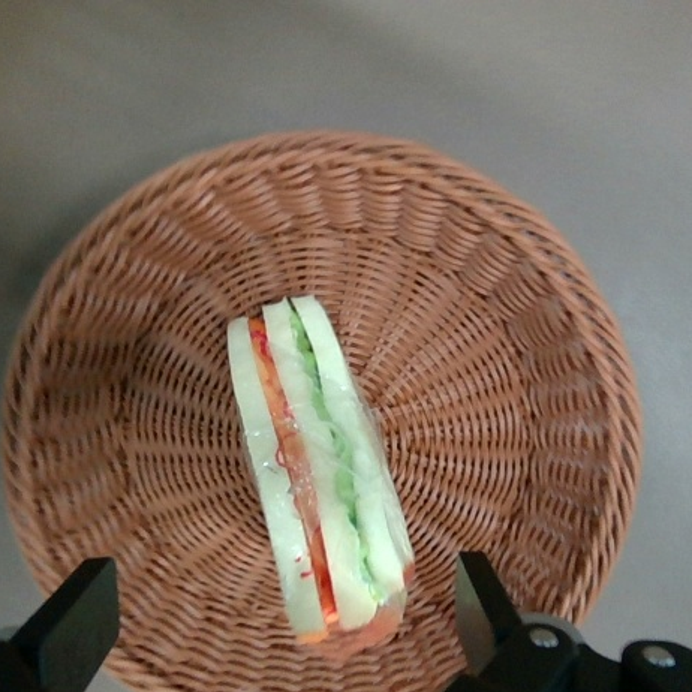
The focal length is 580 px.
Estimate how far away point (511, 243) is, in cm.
25.7
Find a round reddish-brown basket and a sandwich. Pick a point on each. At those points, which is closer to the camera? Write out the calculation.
Round reddish-brown basket: at (480, 336), depth ≈ 29.9 cm
Sandwich: at (316, 456), depth ≈ 22.3 cm
Comparison: 22.3 < 29.9
Closer: sandwich
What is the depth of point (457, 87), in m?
0.296
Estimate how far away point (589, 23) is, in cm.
29.4
